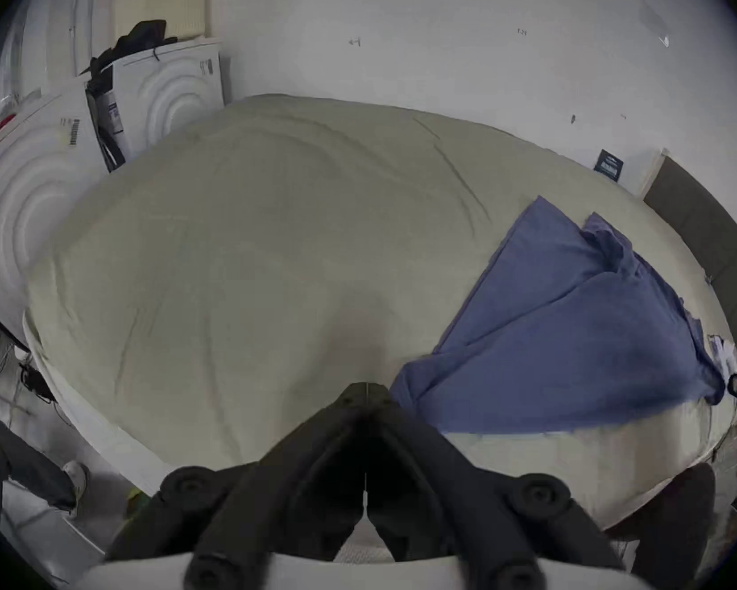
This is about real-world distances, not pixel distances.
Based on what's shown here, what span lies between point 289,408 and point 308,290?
0.347ft

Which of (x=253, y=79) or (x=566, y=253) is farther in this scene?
(x=253, y=79)

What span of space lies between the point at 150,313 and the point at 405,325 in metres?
0.26

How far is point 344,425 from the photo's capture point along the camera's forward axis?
80mm

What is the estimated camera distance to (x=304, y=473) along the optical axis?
56mm

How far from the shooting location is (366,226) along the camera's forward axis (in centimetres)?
28.6

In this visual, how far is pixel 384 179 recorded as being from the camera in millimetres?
356

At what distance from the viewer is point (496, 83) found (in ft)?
2.22

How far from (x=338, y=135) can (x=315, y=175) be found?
0.652ft

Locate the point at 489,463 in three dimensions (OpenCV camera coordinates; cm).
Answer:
(9.3, 13.4, 15.6)

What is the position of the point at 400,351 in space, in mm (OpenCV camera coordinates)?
(26, 46, 202)

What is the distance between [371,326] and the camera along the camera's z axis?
21.3 centimetres

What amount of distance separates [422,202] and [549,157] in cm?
76.7

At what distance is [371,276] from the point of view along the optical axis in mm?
243

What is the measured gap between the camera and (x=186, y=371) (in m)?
0.17

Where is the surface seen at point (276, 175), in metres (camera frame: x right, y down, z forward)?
(-0.143, -0.184, 0.348)

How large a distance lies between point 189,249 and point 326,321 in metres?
0.20

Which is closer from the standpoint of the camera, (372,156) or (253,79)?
(372,156)

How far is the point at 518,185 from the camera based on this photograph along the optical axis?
41.6cm

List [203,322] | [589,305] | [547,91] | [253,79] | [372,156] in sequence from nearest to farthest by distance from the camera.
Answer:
1. [203,322]
2. [589,305]
3. [372,156]
4. [547,91]
5. [253,79]

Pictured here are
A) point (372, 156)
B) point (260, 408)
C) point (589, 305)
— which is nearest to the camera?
point (260, 408)

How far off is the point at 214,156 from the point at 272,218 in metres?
0.29

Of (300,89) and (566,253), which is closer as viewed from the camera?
(566,253)
